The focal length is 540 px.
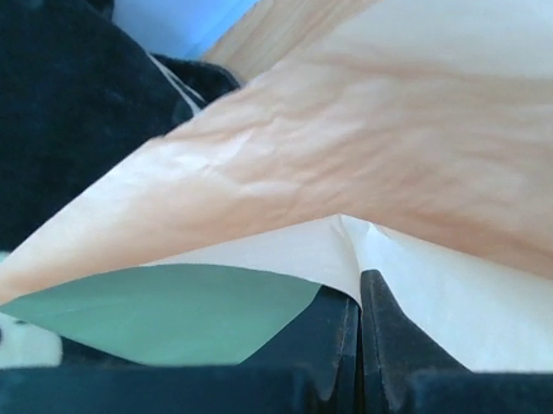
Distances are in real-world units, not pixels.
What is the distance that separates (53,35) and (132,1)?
7.37 inches

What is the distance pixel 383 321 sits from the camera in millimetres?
98

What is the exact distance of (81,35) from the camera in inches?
15.59

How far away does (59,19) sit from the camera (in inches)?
15.24

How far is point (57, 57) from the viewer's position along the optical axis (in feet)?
1.252

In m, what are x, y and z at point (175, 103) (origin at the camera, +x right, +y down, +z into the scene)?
(-0.078, -0.082, 0.447)

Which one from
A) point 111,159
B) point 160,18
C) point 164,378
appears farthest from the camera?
point 160,18

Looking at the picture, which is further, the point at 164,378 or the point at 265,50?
the point at 265,50

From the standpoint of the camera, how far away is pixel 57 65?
38.1cm

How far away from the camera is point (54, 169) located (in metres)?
0.381

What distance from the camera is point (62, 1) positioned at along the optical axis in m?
0.391

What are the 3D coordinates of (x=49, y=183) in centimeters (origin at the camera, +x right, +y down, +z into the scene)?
(-14.5, -1.5, 38.0)

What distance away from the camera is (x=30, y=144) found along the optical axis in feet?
1.223

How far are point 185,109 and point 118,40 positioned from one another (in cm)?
6.9

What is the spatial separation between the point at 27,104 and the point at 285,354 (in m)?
0.338

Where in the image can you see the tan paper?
(425, 139)

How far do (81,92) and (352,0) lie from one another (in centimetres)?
31.2

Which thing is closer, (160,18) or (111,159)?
(111,159)
